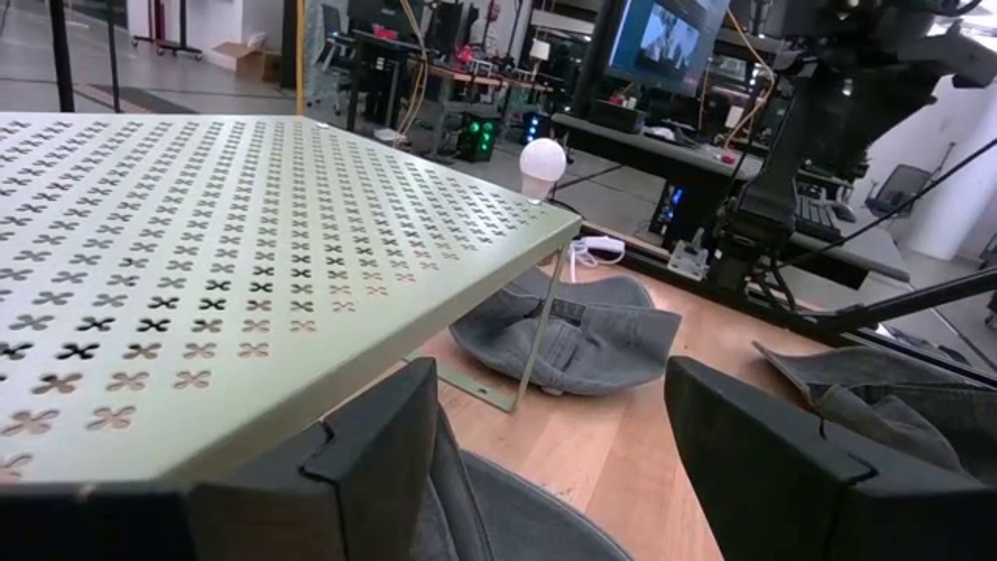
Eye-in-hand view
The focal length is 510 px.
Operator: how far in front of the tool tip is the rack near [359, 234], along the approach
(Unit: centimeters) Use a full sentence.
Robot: Moving straight along its axis, the tool tip reaches the level of the rack near [359, 234] after 9.7 centimetres.
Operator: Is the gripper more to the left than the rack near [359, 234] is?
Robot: no
